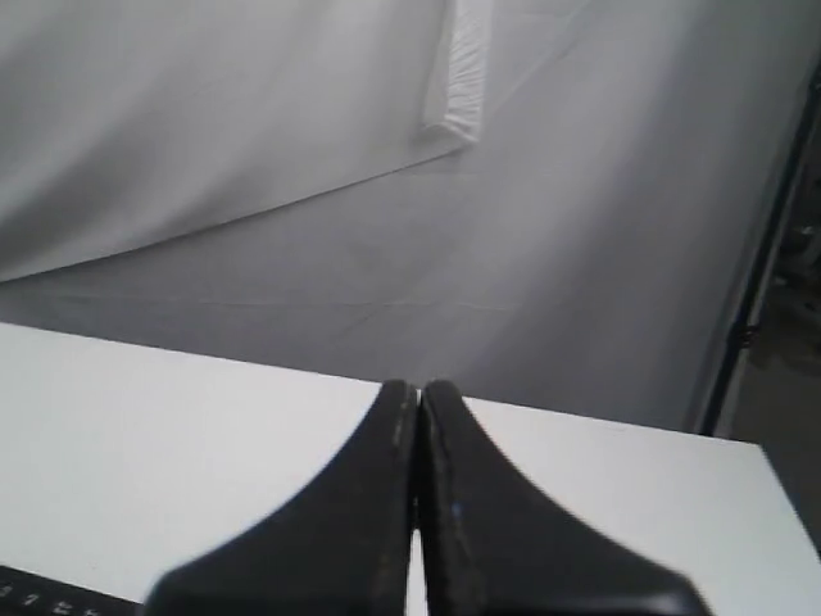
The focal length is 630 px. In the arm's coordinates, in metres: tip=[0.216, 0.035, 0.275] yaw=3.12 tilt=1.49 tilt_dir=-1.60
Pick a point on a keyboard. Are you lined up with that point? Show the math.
Keyboard: at (45, 594)
Going straight down, the gripper lands: below the picture
Offset right in the picture ≈ -0.210 m
Offset up in the picture ≈ 0.198 m
Picture right, in the arm's axes = (cos(yaw), sin(yaw)) = (cos(3.12), sin(3.12)) = (-1.000, 0.022)
Picture up, in the arm's axes = (-sin(yaw), cos(yaw)) = (-0.022, -1.000)
Move = offset right * picture right + offset up * picture up = -0.210 * (-1.000, 0.022) + 0.198 * (-0.022, -1.000) = (0.206, -0.203) m
Goal = tip + move = (0.216, 0.035) + (0.206, -0.203) = (0.422, -0.168) m
Distance to move = sqrt(0.206^2 + (-0.203)^2) = 0.289 m
Lined up (within 0.02 m)? 0.289 >= 0.02, so no
